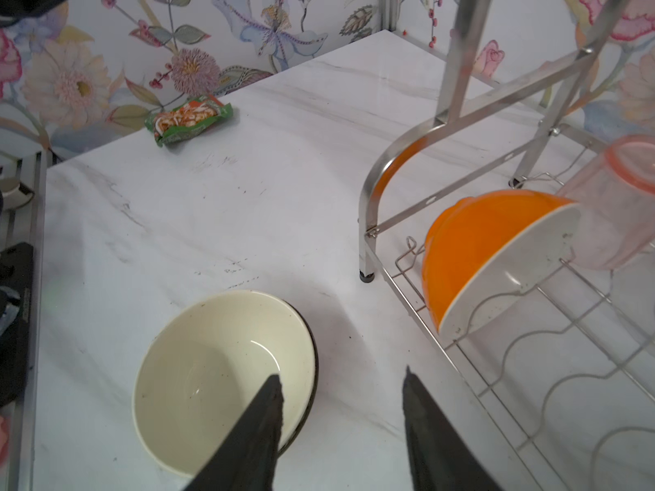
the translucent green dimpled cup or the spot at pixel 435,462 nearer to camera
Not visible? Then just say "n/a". n/a
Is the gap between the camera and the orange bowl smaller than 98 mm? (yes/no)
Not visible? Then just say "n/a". no
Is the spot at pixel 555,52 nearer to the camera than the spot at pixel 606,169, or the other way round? spot at pixel 606,169
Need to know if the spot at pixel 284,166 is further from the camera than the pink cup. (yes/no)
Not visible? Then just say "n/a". yes
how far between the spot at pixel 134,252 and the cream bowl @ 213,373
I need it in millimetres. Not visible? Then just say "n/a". 209
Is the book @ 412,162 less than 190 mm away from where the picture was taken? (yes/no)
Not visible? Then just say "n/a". n/a
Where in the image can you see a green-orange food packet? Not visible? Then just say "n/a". 189,119
